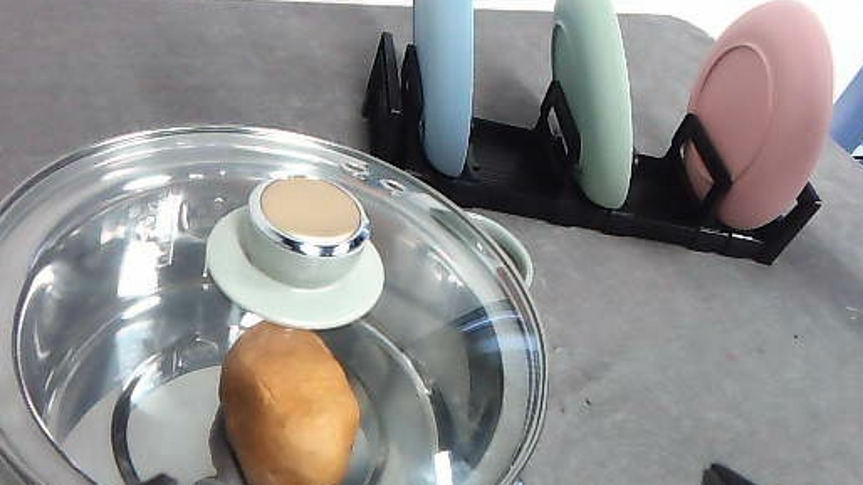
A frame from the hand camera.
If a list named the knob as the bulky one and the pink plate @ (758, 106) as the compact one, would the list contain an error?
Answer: yes
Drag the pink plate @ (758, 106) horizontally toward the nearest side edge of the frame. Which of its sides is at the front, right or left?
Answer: right
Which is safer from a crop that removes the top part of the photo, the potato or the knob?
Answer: the potato
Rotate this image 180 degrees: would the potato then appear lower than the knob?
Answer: no
